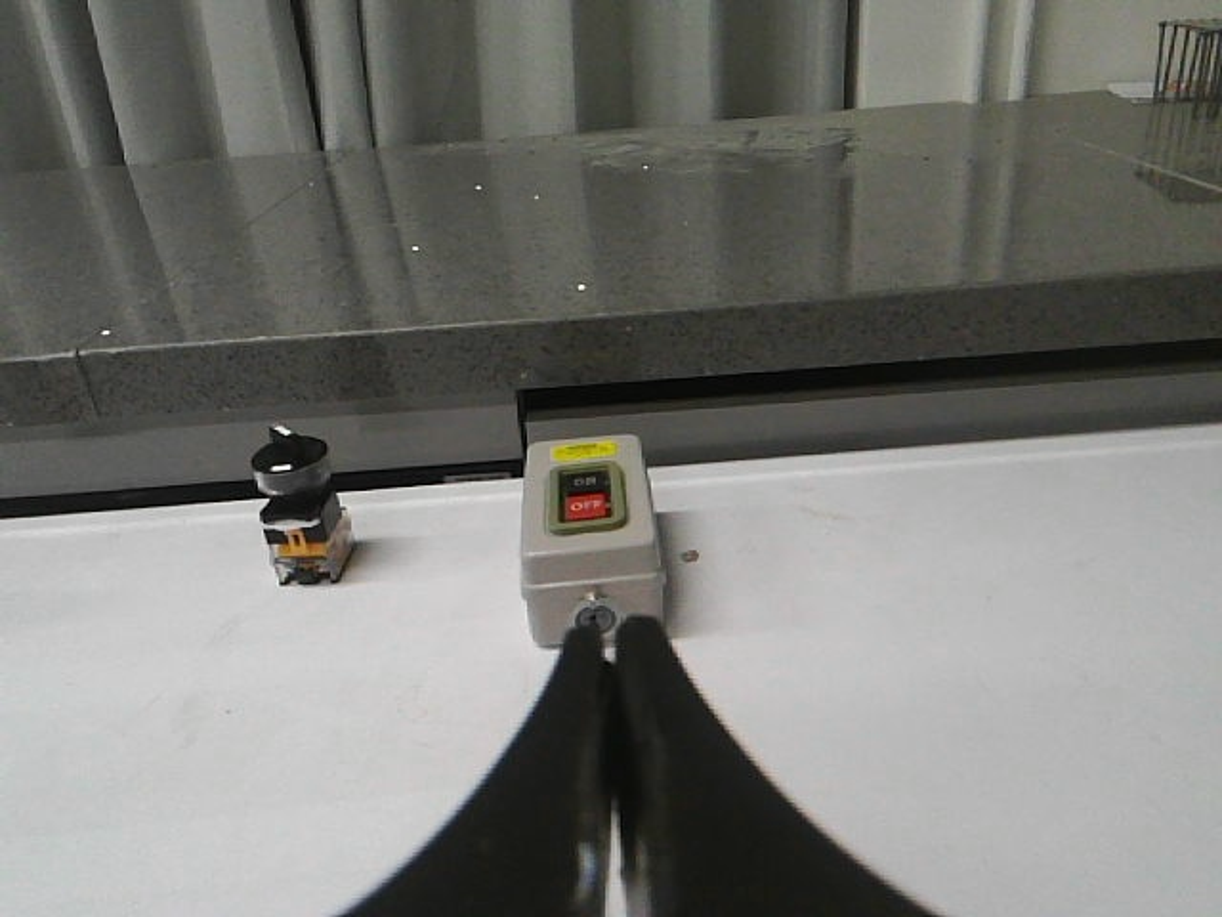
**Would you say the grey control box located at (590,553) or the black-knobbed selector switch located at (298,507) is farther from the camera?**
The black-knobbed selector switch

